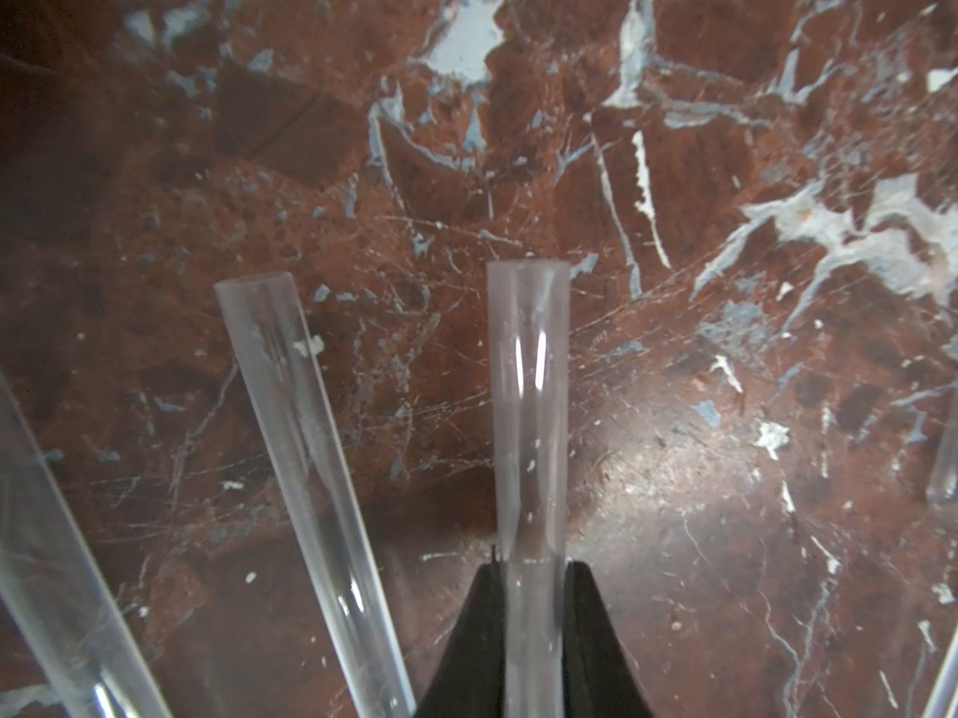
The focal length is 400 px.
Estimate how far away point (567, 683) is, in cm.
6.7
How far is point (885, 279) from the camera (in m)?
0.11
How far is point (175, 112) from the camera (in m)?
0.09
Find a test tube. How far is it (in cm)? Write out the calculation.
Pixel: (275, 350)
Edges: (287, 508), (353, 487)
Span in pixels = sqrt((353 - 287)**2 + (508 - 487)**2) = 69 px
Actual span ~ 1.8 cm
Distance = focal length * actual span / span in pixels = 400 * 1.8 / 69 = 10.4 cm
